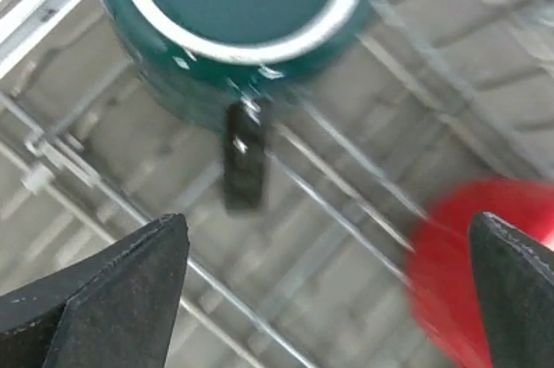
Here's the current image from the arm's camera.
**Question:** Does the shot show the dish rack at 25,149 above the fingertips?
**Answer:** yes

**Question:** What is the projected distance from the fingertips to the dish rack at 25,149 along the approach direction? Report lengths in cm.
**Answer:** 6.2

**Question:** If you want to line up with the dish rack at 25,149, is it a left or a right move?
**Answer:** left

